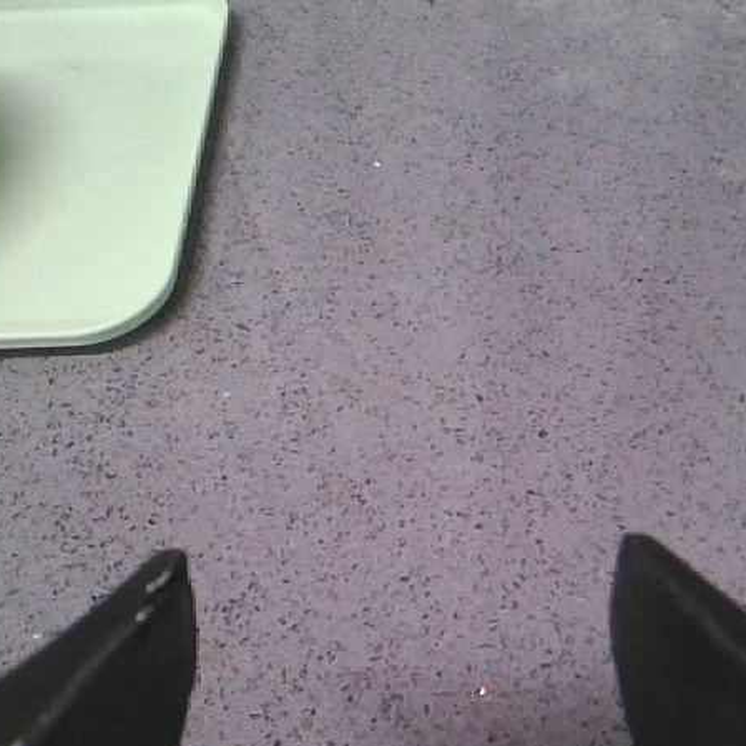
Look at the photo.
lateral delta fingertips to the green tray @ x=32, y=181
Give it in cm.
left by 17.5
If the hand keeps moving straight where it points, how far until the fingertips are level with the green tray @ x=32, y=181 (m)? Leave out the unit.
0.291
